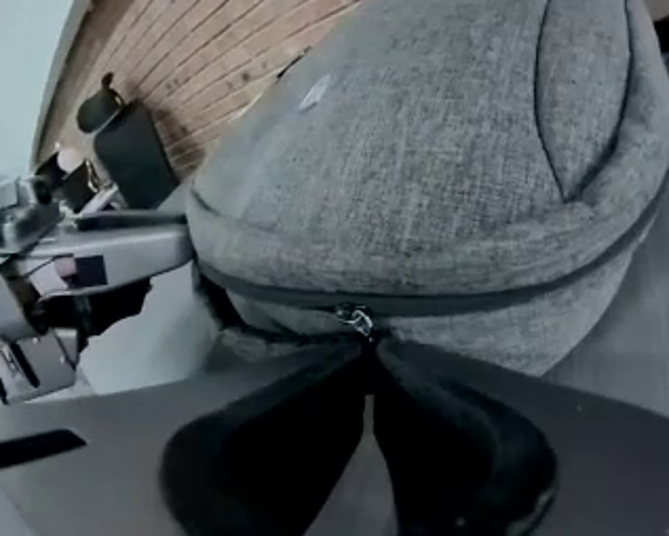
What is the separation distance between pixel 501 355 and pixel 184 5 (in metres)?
1.124

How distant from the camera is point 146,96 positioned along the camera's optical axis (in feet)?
3.716

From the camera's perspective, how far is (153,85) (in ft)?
3.484

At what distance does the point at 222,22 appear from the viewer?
0.715 m

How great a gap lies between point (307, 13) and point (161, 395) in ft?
2.732

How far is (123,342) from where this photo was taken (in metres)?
0.320

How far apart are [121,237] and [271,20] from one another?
2.568 feet

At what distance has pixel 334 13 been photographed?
58.5cm

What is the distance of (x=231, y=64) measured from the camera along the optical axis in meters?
0.834

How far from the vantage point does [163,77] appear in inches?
39.30

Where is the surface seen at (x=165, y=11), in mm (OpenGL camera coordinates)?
(-572, 768, -747)

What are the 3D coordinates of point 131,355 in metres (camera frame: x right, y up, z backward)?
(-0.197, -0.093, -0.297)

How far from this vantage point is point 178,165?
1459 mm

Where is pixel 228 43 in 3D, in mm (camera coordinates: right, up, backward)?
(-334, 640, -769)

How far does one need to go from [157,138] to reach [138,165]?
179 mm

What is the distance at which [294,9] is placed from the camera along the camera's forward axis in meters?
0.613

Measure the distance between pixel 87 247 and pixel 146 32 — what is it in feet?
3.828
